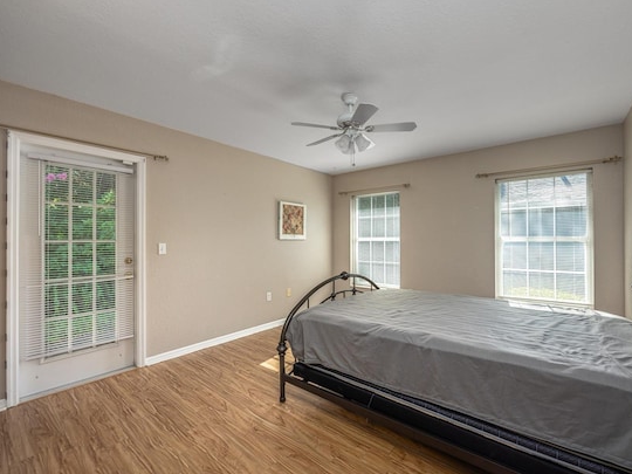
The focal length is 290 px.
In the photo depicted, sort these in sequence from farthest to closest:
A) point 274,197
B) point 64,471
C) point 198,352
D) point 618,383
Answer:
point 274,197, point 198,352, point 64,471, point 618,383

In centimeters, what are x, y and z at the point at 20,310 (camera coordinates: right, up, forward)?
(-240, -60, 251)

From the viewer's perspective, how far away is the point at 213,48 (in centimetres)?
194

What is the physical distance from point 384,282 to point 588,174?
297 cm

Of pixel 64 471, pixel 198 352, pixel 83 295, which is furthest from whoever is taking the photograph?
pixel 198 352

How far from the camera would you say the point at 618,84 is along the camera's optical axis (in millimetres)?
2247

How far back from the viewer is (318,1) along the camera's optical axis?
1.54m

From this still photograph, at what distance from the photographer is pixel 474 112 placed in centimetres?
280

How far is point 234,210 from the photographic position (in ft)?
13.2

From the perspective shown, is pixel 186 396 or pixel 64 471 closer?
pixel 64 471

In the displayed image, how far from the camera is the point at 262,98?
2592 mm

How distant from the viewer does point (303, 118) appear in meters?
2.98

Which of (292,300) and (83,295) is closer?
(83,295)

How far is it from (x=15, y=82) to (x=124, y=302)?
2.04 m

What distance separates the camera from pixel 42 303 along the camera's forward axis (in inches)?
103

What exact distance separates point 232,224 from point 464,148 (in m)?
3.27

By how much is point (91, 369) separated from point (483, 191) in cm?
485

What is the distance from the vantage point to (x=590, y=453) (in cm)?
117

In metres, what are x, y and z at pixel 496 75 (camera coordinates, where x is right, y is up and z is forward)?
(1.38, 1.23, 2.16)

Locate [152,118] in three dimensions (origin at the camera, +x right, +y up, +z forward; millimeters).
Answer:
(-1675, 1223, 3103)

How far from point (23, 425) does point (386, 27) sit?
3614 millimetres

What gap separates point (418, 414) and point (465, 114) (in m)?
2.69

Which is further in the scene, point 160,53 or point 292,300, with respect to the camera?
point 292,300
